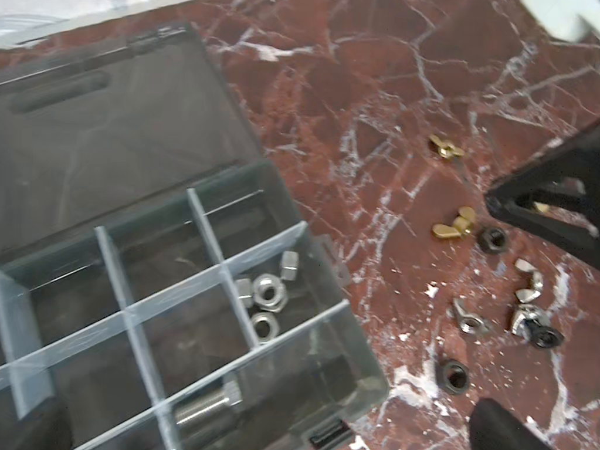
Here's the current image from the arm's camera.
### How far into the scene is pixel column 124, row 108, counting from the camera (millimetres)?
383

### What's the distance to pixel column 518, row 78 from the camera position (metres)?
0.492

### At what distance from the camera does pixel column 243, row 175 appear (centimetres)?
33.8

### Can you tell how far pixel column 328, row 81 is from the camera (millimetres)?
441

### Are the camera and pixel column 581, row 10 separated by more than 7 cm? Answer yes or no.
Yes

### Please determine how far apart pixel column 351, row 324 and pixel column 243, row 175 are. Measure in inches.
5.7

